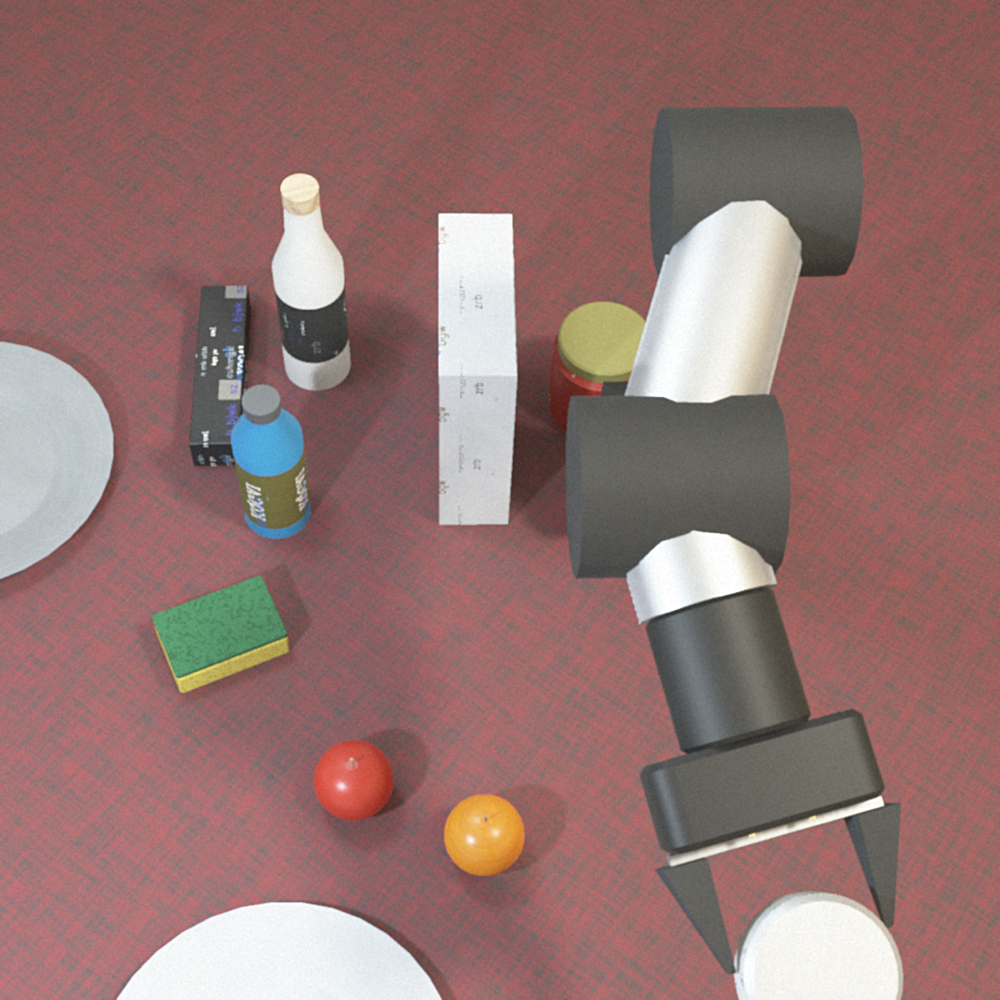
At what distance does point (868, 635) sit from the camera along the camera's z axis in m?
1.385

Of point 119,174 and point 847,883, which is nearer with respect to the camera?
point 847,883

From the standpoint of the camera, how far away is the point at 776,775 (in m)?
0.877

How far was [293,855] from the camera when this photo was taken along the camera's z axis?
126.5cm

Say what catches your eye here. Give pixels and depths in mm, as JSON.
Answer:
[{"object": "sponge", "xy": [221, 633], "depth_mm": 1332}]

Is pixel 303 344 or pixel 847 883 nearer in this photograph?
pixel 847 883

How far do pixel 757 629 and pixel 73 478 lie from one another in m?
0.753

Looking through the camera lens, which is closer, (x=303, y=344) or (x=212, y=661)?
(x=212, y=661)

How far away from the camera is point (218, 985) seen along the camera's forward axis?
1202 millimetres

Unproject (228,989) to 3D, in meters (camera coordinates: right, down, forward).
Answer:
(-0.197, 0.356, 1.202)

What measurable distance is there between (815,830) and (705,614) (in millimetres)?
470

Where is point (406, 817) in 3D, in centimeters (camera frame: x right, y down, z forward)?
(-7.3, 24.7, 128.4)

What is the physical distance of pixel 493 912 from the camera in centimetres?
124.5

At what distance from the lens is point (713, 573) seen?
88.4 cm

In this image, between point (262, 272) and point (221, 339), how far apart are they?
0.388 ft

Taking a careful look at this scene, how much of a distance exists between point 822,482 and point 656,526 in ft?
2.025

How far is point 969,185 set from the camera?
65.82 inches

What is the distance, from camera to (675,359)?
36.45 inches
